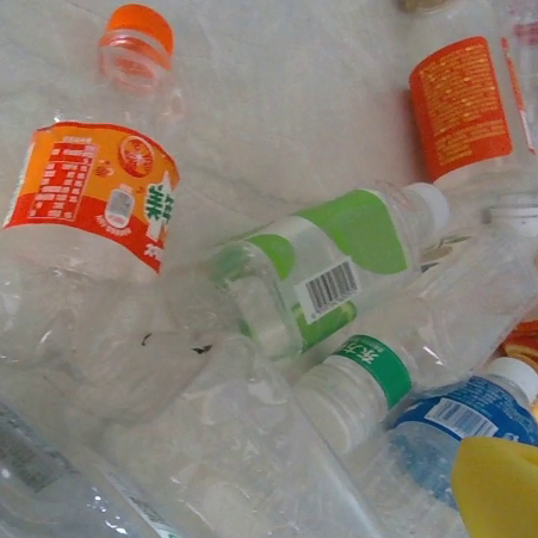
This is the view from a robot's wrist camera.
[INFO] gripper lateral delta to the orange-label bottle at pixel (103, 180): left: 3.7 cm
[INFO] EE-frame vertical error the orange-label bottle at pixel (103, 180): up: 3.6 cm
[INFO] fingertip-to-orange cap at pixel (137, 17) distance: 18.4 cm
